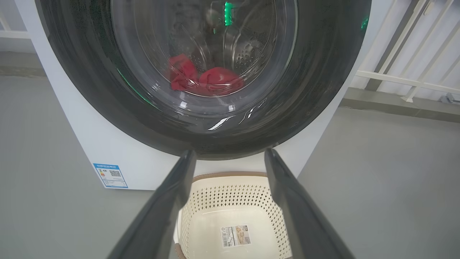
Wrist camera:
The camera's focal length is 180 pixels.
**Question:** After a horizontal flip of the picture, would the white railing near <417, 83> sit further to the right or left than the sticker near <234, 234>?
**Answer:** left

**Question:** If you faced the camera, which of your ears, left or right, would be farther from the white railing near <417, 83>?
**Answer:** right

